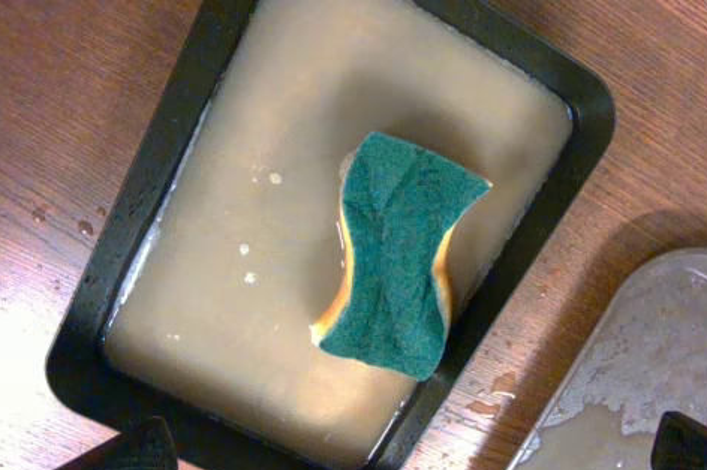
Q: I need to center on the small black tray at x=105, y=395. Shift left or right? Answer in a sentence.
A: Aligning the TCP with the small black tray at x=105, y=395 requires a shift to the left.
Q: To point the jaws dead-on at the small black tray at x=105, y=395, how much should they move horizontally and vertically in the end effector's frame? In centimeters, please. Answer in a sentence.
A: In the tool frame, pointing the fingers straight at the small black tray at x=105, y=395 calls for a shift of 17.2 cm left and 10.7 cm down.
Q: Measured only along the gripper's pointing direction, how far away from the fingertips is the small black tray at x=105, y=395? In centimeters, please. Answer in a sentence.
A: To be level with the small black tray at x=105, y=395, the gripper must still advance 13.7 cm.
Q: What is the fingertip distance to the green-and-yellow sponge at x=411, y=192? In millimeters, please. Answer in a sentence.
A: The green-and-yellow sponge at x=411, y=192 sits 161 mm from the gripper's fingertips.
